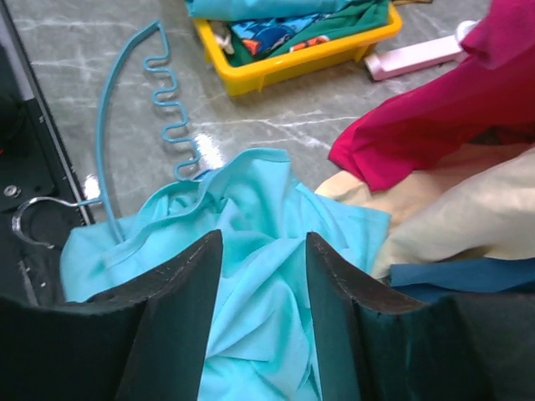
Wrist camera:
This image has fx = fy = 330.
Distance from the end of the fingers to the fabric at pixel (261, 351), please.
0.17 m
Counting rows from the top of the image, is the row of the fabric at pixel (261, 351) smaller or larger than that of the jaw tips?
larger
